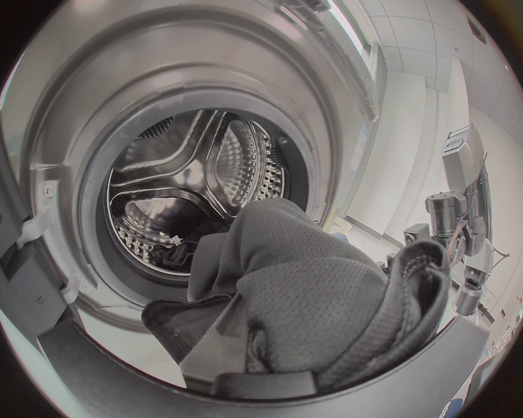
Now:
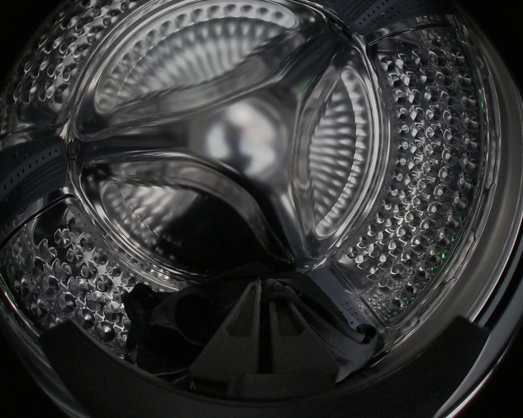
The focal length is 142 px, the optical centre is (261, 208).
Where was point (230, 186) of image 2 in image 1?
[184, 193]
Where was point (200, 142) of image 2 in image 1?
[170, 181]
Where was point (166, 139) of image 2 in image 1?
[157, 182]
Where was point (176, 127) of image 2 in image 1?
[160, 177]
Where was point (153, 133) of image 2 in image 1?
[151, 180]
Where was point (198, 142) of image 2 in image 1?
[169, 181]
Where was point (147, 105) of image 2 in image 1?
[146, 170]
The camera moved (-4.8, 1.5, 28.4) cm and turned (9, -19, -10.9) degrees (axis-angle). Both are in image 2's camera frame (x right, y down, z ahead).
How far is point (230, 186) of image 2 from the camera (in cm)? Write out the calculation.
Same point in image 1: (184, 193)
Lens distortion: too large to triangulate
Depth ≈ 14.4 cm
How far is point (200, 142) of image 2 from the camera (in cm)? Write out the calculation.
Same point in image 1: (170, 181)
Lens distortion: too large to triangulate
Depth ≈ 12.1 cm
